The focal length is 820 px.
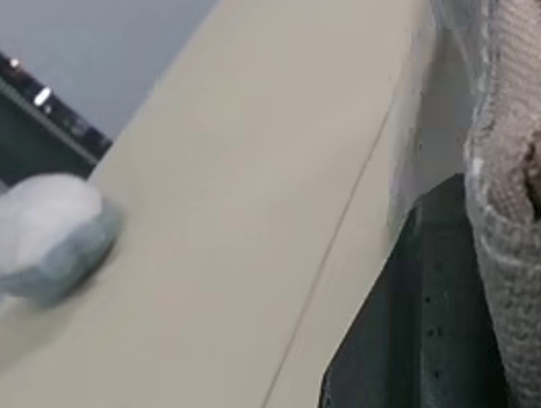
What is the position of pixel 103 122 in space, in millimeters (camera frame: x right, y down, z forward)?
(-170, -87, 891)

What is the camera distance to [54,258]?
19.12 inches

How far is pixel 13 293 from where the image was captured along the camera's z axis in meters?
0.506

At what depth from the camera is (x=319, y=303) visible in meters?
0.290

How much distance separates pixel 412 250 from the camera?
7.2 cm

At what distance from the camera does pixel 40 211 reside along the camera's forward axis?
1.619 feet

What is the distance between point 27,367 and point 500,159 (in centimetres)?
46.7

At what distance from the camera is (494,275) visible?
0.202 feet

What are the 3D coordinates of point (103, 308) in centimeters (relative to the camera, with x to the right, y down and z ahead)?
(-8.6, 5.4, 46.0)

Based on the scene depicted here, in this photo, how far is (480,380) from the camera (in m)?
0.062

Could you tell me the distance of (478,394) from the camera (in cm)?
6.1

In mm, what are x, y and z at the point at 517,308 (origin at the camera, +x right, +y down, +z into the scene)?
(19, 8, 61)

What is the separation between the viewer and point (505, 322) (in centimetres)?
6.2

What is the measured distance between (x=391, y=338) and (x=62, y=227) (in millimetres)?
438
